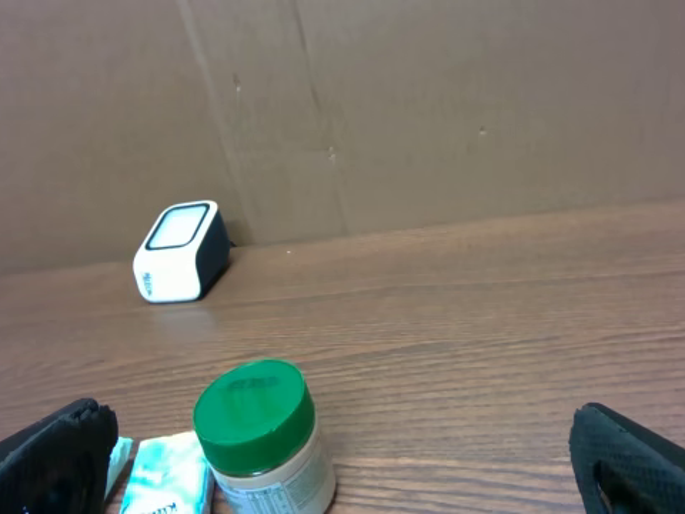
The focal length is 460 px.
The distance of the surface at (x=300, y=447) from the surface at (x=543, y=237) is about 40 cm.
The estimated depth of the surface at (x=350, y=94) from the camera is 57 cm.
Between the surface at (x=630, y=46) and the surface at (x=350, y=94), the distance is 31 cm.
The camera sees the surface at (x=318, y=391) at a depth of 38 cm.
The camera is separated from the surface at (x=133, y=290) by 65 cm.
A string stretched from the surface at (x=398, y=234) to the surface at (x=133, y=290) would measure 37 cm.
